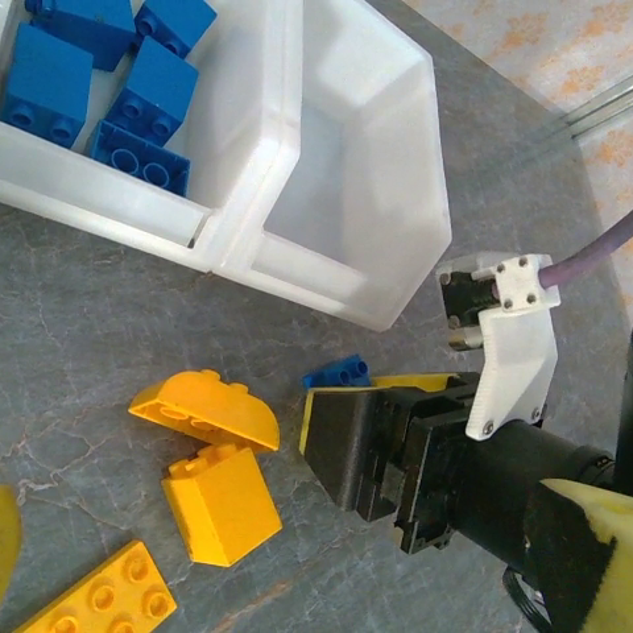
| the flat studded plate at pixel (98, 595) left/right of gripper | left |
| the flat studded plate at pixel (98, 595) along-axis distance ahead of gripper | 6 cm |
